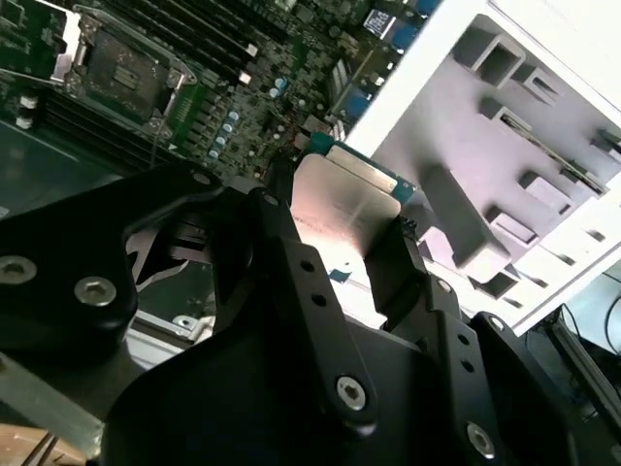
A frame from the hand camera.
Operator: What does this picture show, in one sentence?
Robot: A black gripper has a shiny metal-topped chip between its fingers, near a computer circuit board and a white plastic fixture.
Operator: Is the cpu near 342,204 nearer to the point the photo was taken from than the spot at 474,391? Answer yes or no.
Robot: no
Operator: Depth reading at the spot at 76,46? In inches, please. Just the number.
Robot: 11.8
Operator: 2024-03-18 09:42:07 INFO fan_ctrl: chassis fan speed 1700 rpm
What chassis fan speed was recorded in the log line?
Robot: 1700 rpm
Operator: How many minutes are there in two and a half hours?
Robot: 150 minutes
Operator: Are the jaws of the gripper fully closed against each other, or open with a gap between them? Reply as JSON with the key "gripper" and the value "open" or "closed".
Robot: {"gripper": "open"}
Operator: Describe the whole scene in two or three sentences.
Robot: A black robotic gripper with exposed bolts reaches in from the bottom of the view, with a flat, silvery, chip-like part with a green edge between its fingers. At the upper left is a green circuit board with a processor socket and long dark slots. On the right is a white plastic tray or fixture with raised blocks and slots.
